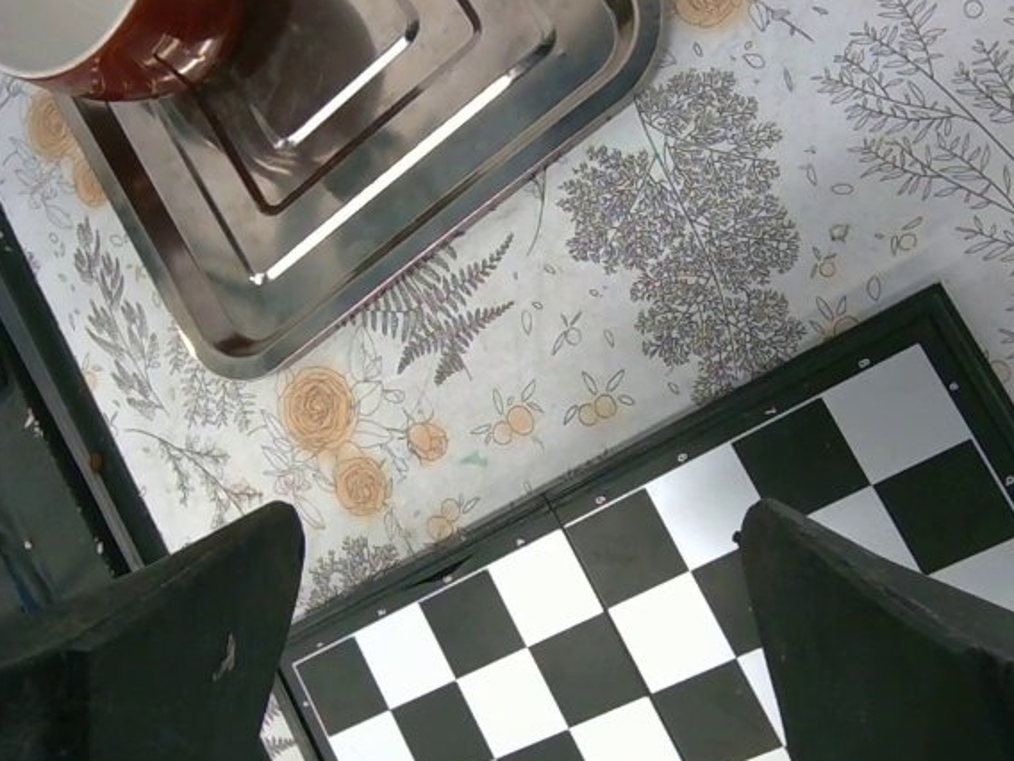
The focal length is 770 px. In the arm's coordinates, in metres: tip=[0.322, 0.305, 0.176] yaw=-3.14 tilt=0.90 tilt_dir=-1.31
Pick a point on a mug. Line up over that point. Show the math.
Mug: pixel (104, 41)
Going straight down, the gripper lands at: (648, 462)
Gap right in the image: about -0.193 m
Gap up in the image: about 0.158 m
Image right, in the arm's axes = (cos(yaw), sin(yaw)) = (cos(-3.14), sin(-3.14)) = (-1.000, -0.002)
Image up, in the arm's axes = (-sin(yaw), cos(yaw)) = (0.002, -1.000)
Move = gap right * image right + gap up * image up = -0.193 * (-1.000, -0.002) + 0.158 * (0.002, -1.000) = (0.193, -0.158) m
Goal = tip + move = (0.322, 0.305) + (0.193, -0.158) = (0.515, 0.147) m
Distance to move = sqrt(0.193^2 + (-0.158)^2) = 0.249 m
Lined up before the move (within 0.02 m)? 0.249 >= 0.02, so no
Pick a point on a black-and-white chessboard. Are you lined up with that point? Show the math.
Black-and-white chessboard: pixel (536, 694)
Going straight down, the gripper lands at: (648, 462)
Gap right in the image: about -0.045 m
Gap up in the image: about -0.094 m
Image right, in the arm's axes = (cos(yaw), sin(yaw)) = (cos(-3.14), sin(-3.14)) = (-1.000, -0.002)
Image up, in the arm's axes = (-sin(yaw), cos(yaw)) = (0.002, -1.000)
Move = gap right * image right + gap up * image up = -0.045 * (-1.000, -0.002) + (-0.094) * (0.002, -1.000) = (0.045, 0.094) m
Goal = tip + move = (0.322, 0.305) + (0.045, 0.094) = (0.367, 0.399) m
Distance to move = sqrt(0.045^2 + 0.094^2) = 0.104 m
Lined up (within 0.02 m)? 0.104 >= 0.02, so no
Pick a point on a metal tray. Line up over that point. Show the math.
Metal tray: pixel (404, 91)
Going straight down, the gripper lands at: (648, 462)
Gap right in the image: about -0.109 m
Gap up in the image: about 0.158 m
Image right, in the arm's axes = (cos(yaw), sin(yaw)) = (cos(-3.14), sin(-3.14)) = (-1.000, -0.002)
Image up, in the arm's axes = (-sin(yaw), cos(yaw)) = (0.002, -1.000)
Move = gap right * image right + gap up * image up = -0.109 * (-1.000, -0.002) + 0.158 * (0.002, -1.000) = (0.109, -0.158) m
Goal = tip + move = (0.322, 0.305) + (0.109, -0.158) = (0.431, 0.147) m
Distance to move = sqrt(0.109^2 + (-0.158)^2) = 0.192 m
Lined up before the move (within 0.02 m)? 0.192 >= 0.02, so no
